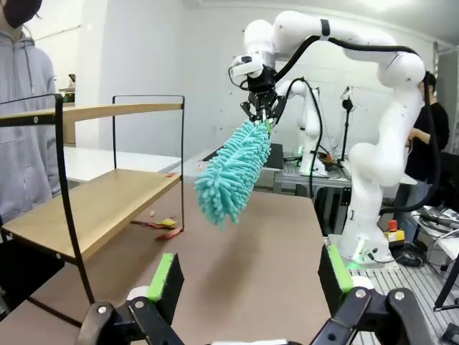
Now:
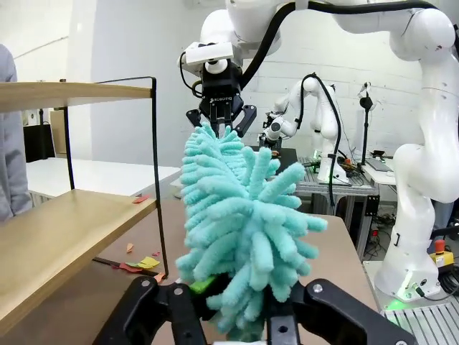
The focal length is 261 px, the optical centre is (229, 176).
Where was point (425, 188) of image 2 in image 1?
[373, 176]
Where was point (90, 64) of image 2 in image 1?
[99, 61]
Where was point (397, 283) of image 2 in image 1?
[352, 249]
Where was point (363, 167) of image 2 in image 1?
[342, 162]
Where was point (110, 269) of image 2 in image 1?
[141, 226]
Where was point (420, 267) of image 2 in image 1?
[371, 237]
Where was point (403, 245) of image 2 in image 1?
[356, 219]
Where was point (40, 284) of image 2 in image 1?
[127, 214]
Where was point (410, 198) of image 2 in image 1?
[362, 183]
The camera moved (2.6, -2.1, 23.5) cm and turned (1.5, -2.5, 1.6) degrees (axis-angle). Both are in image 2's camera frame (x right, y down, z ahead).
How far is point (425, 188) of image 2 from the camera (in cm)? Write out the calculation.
In image 1: (373, 176)
Lens distortion: too large to triangulate
Depth by eye ≈ 47.5 cm
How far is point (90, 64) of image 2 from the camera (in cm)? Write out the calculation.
In image 1: (99, 61)
Lens distortion: too large to triangulate
Depth by eye ≈ 152.0 cm
